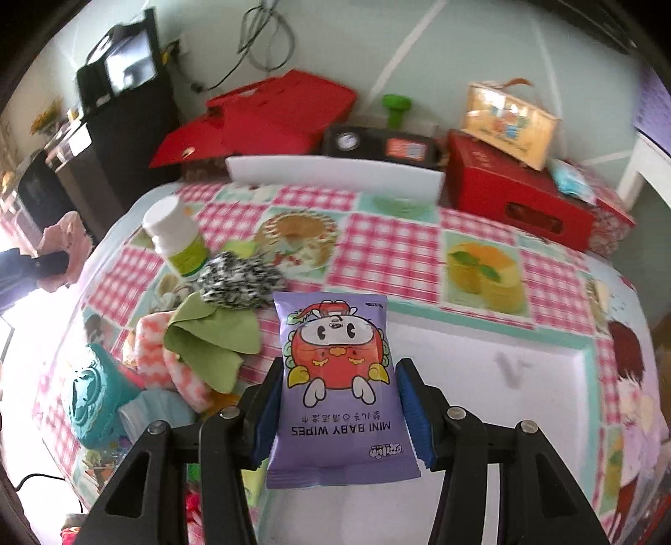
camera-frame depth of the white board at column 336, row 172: 39.3 cm.
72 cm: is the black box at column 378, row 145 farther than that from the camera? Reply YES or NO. NO.
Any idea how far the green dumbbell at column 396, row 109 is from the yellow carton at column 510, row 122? 26.3 cm.
